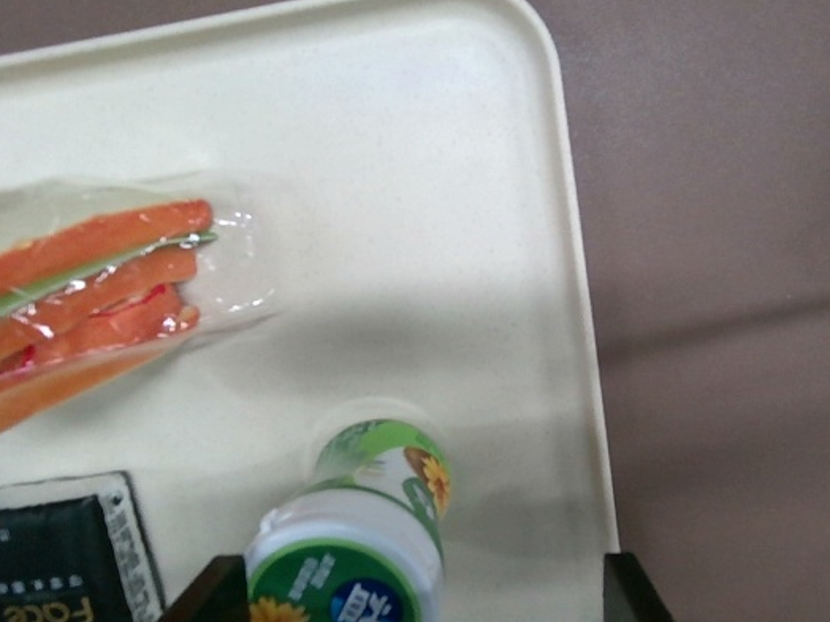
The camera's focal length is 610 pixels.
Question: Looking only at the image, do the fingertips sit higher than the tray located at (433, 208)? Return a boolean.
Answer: false

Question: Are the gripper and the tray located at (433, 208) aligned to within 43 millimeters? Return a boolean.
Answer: false

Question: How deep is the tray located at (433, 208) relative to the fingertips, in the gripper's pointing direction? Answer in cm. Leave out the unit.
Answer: 6.9

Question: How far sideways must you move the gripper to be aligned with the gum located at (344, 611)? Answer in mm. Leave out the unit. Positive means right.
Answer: -21

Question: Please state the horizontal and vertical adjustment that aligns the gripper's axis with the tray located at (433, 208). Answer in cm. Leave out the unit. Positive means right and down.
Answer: -0.3, -9.5

